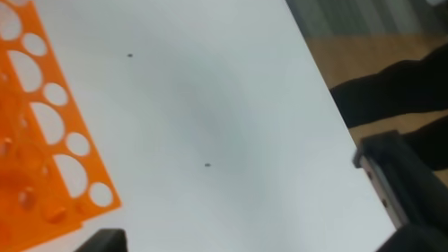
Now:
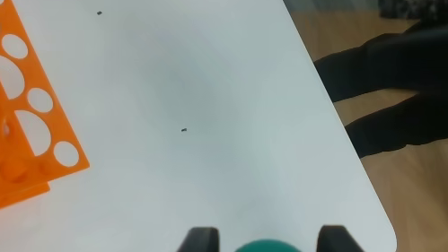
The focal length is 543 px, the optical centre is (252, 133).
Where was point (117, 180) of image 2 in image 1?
[144, 216]
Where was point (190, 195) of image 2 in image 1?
[213, 229]
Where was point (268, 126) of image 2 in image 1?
[288, 159]
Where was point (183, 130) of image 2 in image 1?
[207, 166]
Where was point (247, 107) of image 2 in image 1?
[267, 141]
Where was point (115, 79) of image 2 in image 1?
[143, 118]
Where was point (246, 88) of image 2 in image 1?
[266, 123]
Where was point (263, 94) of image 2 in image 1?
[283, 128]
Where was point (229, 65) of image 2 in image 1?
[250, 101]
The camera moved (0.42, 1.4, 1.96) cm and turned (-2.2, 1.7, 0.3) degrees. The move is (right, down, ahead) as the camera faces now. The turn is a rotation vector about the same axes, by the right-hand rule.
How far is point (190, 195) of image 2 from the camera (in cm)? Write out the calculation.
Match in image 1: (213, 229)
Lens distortion: small
With the camera's turn undone = (213, 229) rotated by (2.2, -1.7, -0.3) degrees = (197, 208)
Shift in y = 208 - 195 = 13 px
Pixels from centre = 208 - 133 = 75 px
Depth = (focal length × move down - pixels from centre × move ahead) / shift = (543 × 1.4 - 75 × 1.96) / 13 = (760.2 - 147) / 13 = 613.2 / 13 = 47.2 cm
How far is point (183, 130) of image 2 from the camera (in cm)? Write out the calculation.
Match in image 1: (207, 166)
Lens distortion: small
With the camera's turn undone = (207, 166) rotated by (2.2, -1.7, -0.3) degrees = (191, 145)
Shift in y = 145 - 130 = 15 px
Pixels from centre = 145 - 133 = 12 px
Depth = (focal length × move down - pixels from centre × move ahead) / shift = (543 × 1.4 - 12 × 1.96) / 15 = (760.2 - 23.52) / 15 = 736.68 / 15 = 49.1 cm
